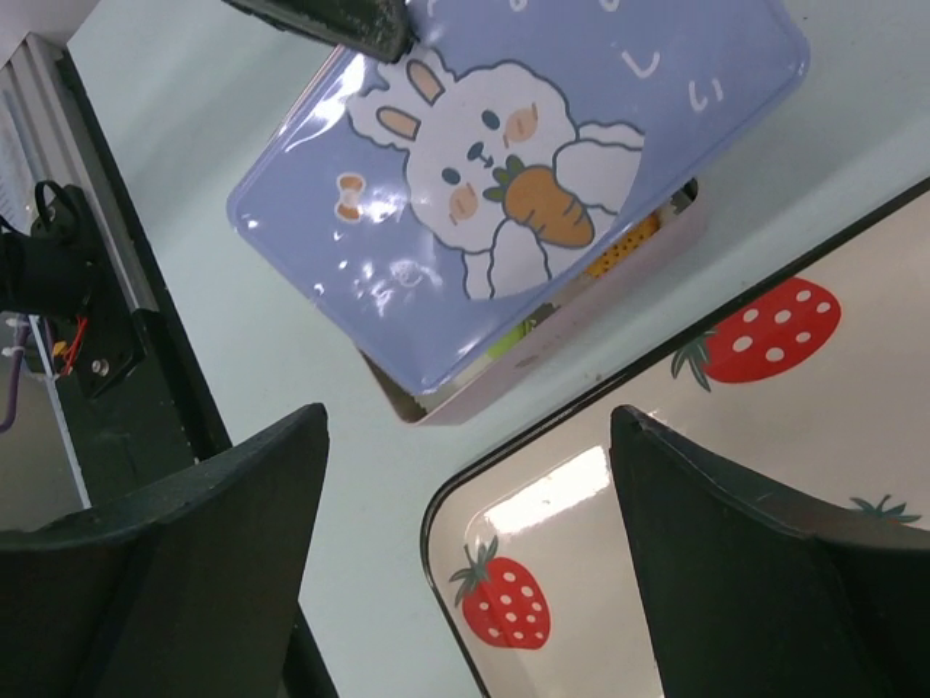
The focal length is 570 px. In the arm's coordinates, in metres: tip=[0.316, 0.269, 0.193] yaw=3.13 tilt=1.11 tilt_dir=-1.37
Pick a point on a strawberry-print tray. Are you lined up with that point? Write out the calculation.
Strawberry-print tray: pixel (770, 381)
Going straight down, the gripper lands at: (594, 437)
Gap right in the picture ≈ 0.088 m
Gap up in the picture ≈ 0.026 m
Picture right, in the arm's axes = (cos(yaw), sin(yaw)) = (cos(3.13), sin(3.13)) = (-1.000, 0.012)
Picture up, in the arm's axes = (-sin(yaw), cos(yaw)) = (-0.012, -1.000)
Move = gap right · picture right + gap up · picture up = 0.088 · (-1.000, 0.012) + 0.026 · (-0.012, -1.000) = (-0.088, -0.025) m
Goal = tip + move = (0.316, 0.269) + (-0.088, -0.025) = (0.228, 0.244) m
Length of the move = √((-0.088)² + (-0.025)²) = 0.091 m
Lined up (within 0.02 m)? 0.091 ≥ 0.02, so no
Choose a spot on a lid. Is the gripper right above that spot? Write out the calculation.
Lid: pixel (430, 192)
Going straight down, the gripper lands at: (594, 437)
Gap right in the picture ≈ -0.027 m
Gap up in the picture ≈ 0.084 m
Picture right, in the arm's axes = (cos(yaw), sin(yaw)) = (cos(3.13), sin(3.13)) = (-1.000, 0.012)
Picture up, in the arm's axes = (-sin(yaw), cos(yaw)) = (-0.012, -1.000)
Move = gap right · picture right + gap up · picture up = -0.027 · (-1.000, 0.012) + 0.084 · (-0.012, -1.000) = (0.026, -0.084) m
Goal = tip + move = (0.316, 0.269) + (0.026, -0.084) = (0.342, 0.185) m
Length of the move = √(0.026² + (-0.084)²) = 0.088 m
Lined up (within 0.02 m)? 0.088 ≥ 0.02, so no
